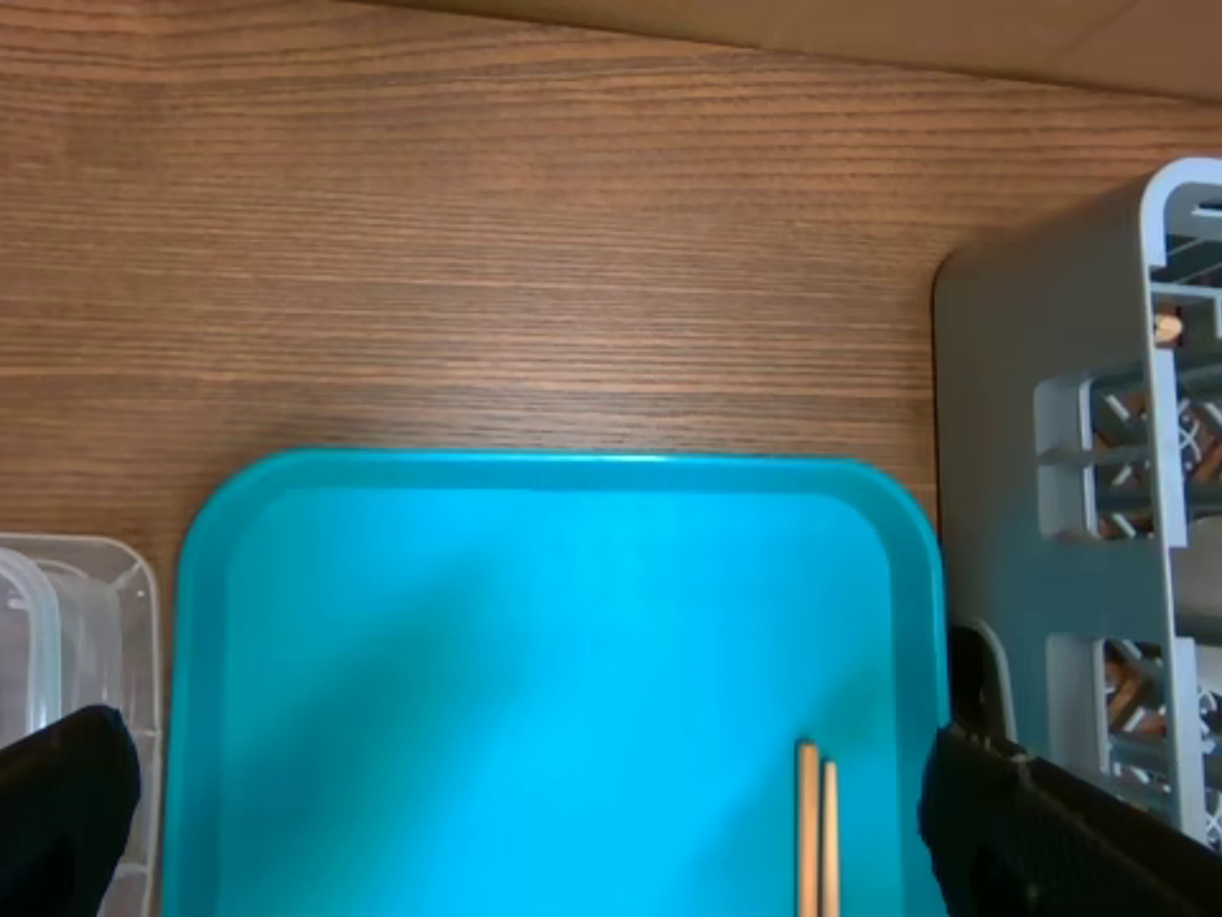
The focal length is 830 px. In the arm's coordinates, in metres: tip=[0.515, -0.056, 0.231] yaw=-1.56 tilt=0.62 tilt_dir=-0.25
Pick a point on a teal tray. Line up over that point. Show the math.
Teal tray: at (520, 648)
Going straight down, the gripper lands at: (417, 627)
Gap right in the image ≈ 0.041 m
Gap up in the image ≈ -0.007 m
Image right, in the arm's axes = (cos(yaw), sin(yaw)) = (cos(-1.56), sin(-1.56)) = (0.011, -1.000)
Image up, in the arm's axes = (-sin(yaw), cos(yaw)) = (1.000, 0.011)
Move = gap right × image right + gap up × image up = 0.041 × (0.011, -1.000) + (-0.007) × (1.000, 0.011) = (-0.007, -0.041) m
Goal = tip + move = (0.515, -0.056) + (-0.007, -0.041) = (0.508, -0.097) m
Distance to move = √((-0.007)² + (-0.041)²) = 0.042 m
Already lined up (within 0.02 m)? 0.042 ≥ 0.02, so no
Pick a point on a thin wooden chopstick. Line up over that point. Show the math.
Thin wooden chopstick: at (810, 750)
Going straight down, the gripper lands at: (417, 627)
Gap right in the image ≈ 0.159 m
Gap up in the image ≈ -0.049 m
Image right, in the arm's axes = (cos(yaw), sin(yaw)) = (cos(-1.56), sin(-1.56)) = (0.011, -1.000)
Image up, in the arm's axes = (-sin(yaw), cos(yaw)) = (1.000, 0.011)
Move = gap right × image right + gap up × image up = 0.159 × (0.011, -1.000) + (-0.049) × (1.000, 0.011) = (-0.047, -0.160) m
Goal = tip + move = (0.515, -0.056) + (-0.047, -0.160) = (0.468, -0.216) m
Distance to move = √((-0.047)² + (-0.160)²) = 0.167 m
Already lined up (within 0.02 m)? 0.167 ≥ 0.02, so no
